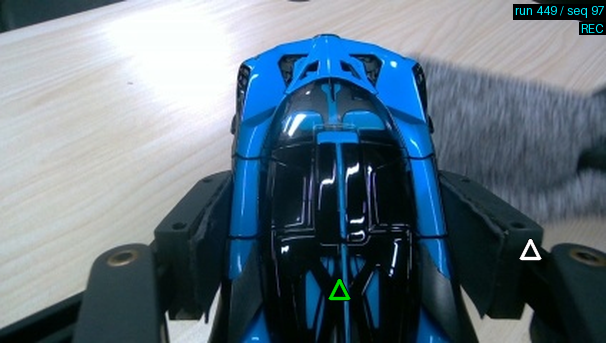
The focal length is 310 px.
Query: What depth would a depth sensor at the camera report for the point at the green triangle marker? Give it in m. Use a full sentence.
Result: The depth of the point at the green triangle marker is 0.071 metres.
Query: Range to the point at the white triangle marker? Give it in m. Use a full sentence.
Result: In this image, the depth of the point at the white triangle marker is roughly 0.062 metres.
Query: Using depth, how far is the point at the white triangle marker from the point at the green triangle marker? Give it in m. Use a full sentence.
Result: Taking depth into account, the point at the white triangle marker and the point at the green triangle marker are 0.040 metres apart.
